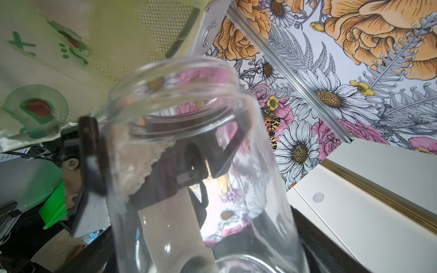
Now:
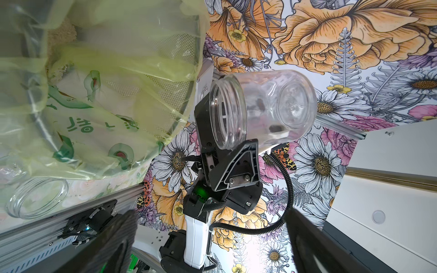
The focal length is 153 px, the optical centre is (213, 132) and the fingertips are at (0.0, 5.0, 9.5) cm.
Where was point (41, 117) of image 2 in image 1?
out of view
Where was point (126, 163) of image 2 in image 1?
[48, 125]
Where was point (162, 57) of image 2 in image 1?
out of view
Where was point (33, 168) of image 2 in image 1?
out of view
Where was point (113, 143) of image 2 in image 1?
[22, 82]
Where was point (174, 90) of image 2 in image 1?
[164, 15]
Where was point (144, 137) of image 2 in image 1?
[97, 79]
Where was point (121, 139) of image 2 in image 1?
[43, 77]
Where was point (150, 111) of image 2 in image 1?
[117, 37]
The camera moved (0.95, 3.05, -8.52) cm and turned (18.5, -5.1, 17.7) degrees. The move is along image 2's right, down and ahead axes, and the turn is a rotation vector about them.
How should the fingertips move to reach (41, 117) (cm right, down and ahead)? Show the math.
Match in image 1: out of view, so can't triangulate
Depth by eye: about 10.0 cm
Right of the camera = (x - centre x) * depth / focal length = (41 - 213) * 10.0 / 153 = -11.2 cm
Down from the camera = (y - centre y) * depth / focal length = (117 - 132) * 10.0 / 153 = -1.0 cm
From the fingertips = (right, down, depth) - fingertips = (-11.2, -1.0, 10.0) - (0.0, 5.0, 9.5) = (-11.2, -6.0, 0.5) cm
If I closed now, would that point be between the fingertips? no
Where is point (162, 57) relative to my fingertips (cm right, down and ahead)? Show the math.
Match in image 1: out of view, so can't triangulate
Depth by eye: about 27.2 cm
Right of the camera: about -9.0 cm
Down from the camera: about -12.4 cm
From the fingertips = (right, down, depth) - fingertips = (-9.0, -12.4, 27.2) - (0.0, 5.0, 9.5) = (-9.0, -17.4, 17.7) cm
If I closed now, would that point be between the fingertips? no
